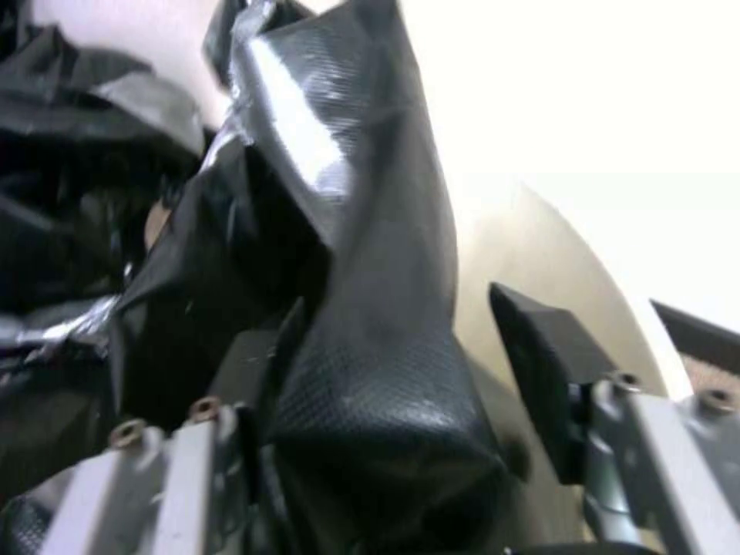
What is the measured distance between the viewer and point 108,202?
419mm

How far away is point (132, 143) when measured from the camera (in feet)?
1.38

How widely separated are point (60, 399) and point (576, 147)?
21.06 inches

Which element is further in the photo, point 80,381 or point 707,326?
point 707,326

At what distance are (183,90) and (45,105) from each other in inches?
6.80

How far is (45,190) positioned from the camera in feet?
1.24

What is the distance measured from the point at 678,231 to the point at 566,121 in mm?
170

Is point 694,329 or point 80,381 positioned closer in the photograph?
point 80,381

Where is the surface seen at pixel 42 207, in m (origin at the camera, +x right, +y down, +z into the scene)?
(-0.314, -0.051, 0.357)

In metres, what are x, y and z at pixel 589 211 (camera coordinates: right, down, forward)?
(0.262, -0.060, 0.442)

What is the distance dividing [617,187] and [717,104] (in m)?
0.10

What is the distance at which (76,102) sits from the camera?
0.39 meters

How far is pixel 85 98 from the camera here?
399 millimetres

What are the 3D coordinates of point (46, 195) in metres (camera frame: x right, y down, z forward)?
(-0.328, -0.063, 0.378)

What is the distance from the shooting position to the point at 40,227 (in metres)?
0.35

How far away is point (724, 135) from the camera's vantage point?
353 mm

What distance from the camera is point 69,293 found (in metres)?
0.38

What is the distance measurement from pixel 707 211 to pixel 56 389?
25.85 inches

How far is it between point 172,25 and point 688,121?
0.58 m

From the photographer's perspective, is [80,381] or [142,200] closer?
[80,381]

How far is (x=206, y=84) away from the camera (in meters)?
0.51
